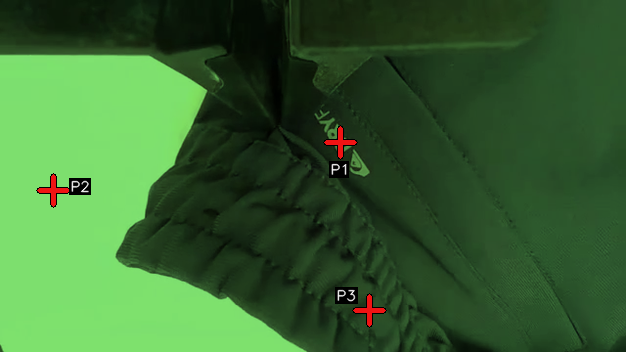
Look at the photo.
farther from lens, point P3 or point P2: point P2
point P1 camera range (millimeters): 116
